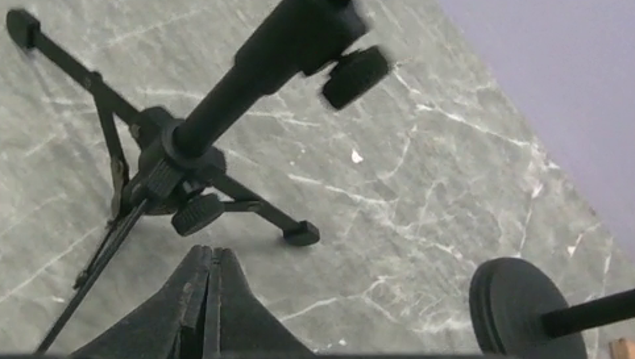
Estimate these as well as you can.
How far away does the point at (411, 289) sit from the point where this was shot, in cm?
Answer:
approximately 38 cm
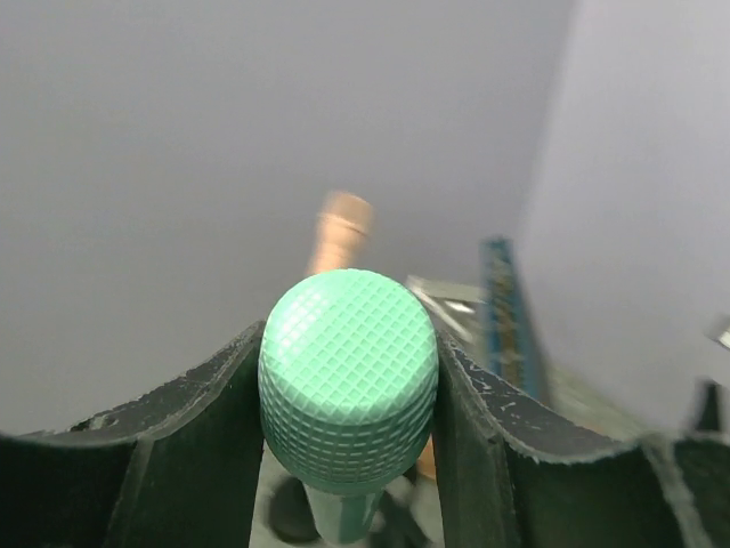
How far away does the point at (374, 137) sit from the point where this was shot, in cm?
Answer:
approximately 78 cm
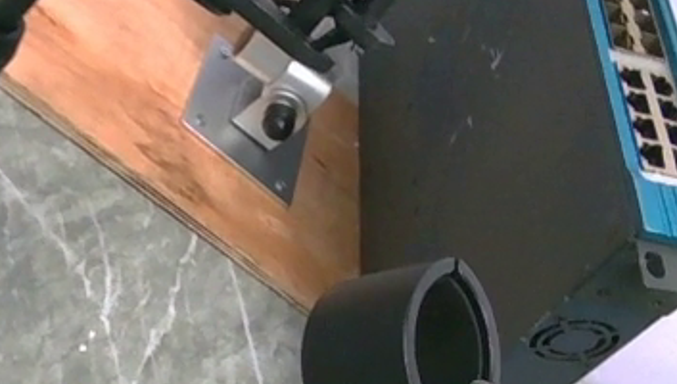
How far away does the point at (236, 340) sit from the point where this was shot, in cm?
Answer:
approximately 51 cm
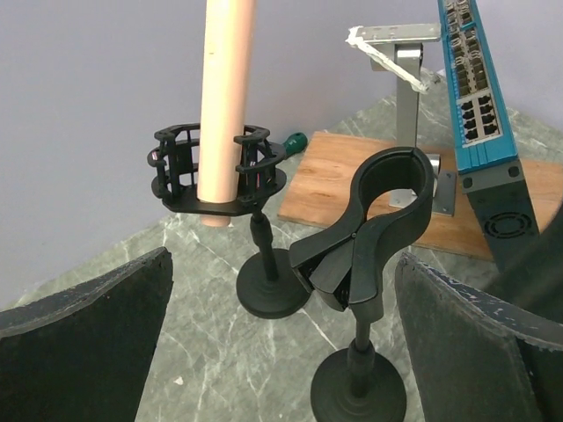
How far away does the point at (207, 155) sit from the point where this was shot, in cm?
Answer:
approximately 29 cm
